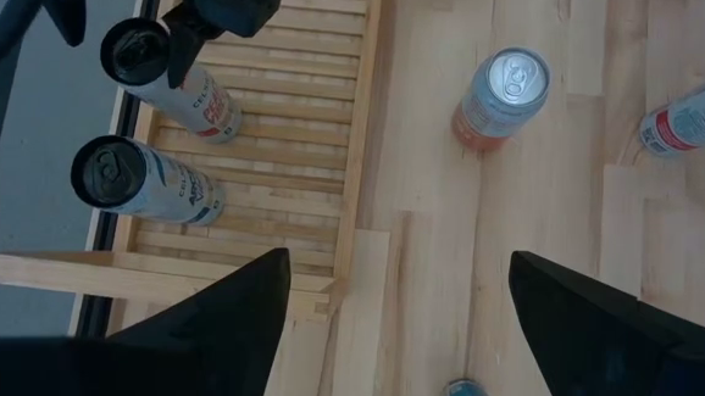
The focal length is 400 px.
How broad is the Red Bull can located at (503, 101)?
Something like 0.06 m.
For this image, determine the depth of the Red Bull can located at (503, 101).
Close to 0.33 m.
